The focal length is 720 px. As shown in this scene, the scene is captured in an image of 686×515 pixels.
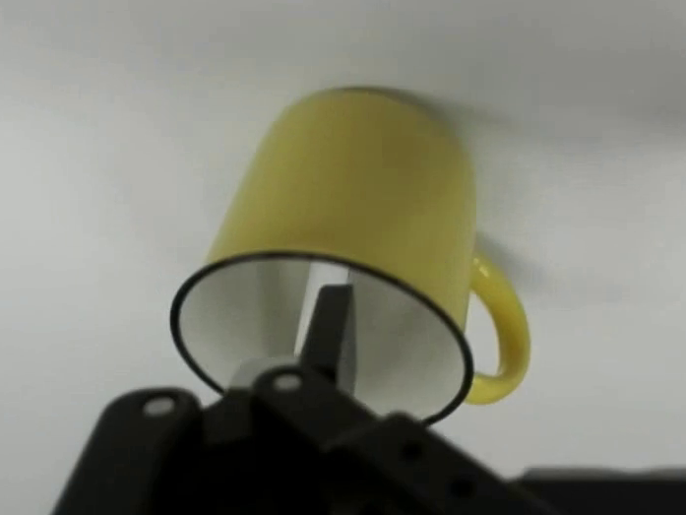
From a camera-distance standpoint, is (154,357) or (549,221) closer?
(549,221)

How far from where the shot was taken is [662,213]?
0.27 metres

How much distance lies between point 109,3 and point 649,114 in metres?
0.19

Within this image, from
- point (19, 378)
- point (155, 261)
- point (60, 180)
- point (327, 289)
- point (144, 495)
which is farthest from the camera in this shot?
point (19, 378)

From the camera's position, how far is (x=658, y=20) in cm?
21.4

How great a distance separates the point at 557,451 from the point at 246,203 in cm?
29.5

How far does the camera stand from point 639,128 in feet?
0.81

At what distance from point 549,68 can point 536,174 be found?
4.8 cm

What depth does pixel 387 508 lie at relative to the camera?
8.7cm

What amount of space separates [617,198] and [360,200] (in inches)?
4.66

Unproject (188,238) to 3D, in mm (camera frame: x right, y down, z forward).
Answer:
(-70, -9, 338)

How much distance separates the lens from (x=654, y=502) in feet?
0.29

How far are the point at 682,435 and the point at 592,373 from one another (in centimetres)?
8.2

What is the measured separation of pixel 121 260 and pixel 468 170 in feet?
0.59

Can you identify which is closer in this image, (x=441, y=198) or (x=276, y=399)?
(x=276, y=399)

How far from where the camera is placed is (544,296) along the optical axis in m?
0.32

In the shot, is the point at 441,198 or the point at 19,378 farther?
the point at 19,378

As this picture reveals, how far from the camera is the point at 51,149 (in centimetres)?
30.9

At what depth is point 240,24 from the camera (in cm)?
24.6

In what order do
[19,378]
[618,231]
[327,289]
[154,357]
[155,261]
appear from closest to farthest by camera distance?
1. [327,289]
2. [618,231]
3. [155,261]
4. [154,357]
5. [19,378]

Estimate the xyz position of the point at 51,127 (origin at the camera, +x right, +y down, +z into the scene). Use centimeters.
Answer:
(-11.5, -5.2, 29.9)

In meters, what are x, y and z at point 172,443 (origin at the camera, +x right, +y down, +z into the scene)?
(-0.023, 0.026, 0.104)

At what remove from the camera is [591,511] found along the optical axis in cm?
8.9
